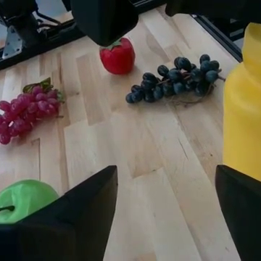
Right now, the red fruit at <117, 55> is 34.1 cm from the gripper tips.
